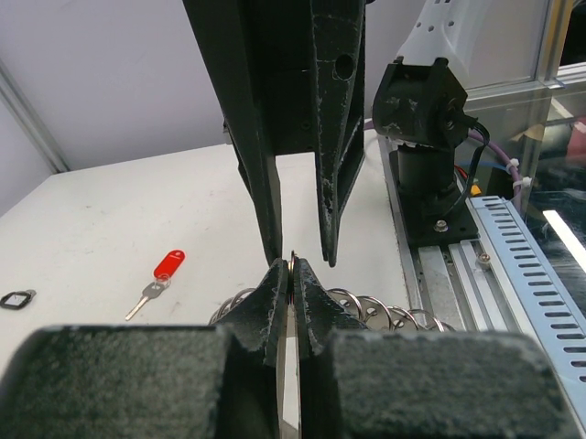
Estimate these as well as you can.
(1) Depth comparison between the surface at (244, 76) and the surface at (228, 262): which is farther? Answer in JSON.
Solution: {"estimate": "surface at (228, 262)"}
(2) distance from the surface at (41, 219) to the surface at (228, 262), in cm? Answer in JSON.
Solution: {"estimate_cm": 41.2}
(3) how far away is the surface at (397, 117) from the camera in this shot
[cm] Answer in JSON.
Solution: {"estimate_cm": 35.8}
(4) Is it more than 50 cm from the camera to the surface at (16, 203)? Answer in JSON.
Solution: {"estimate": true}
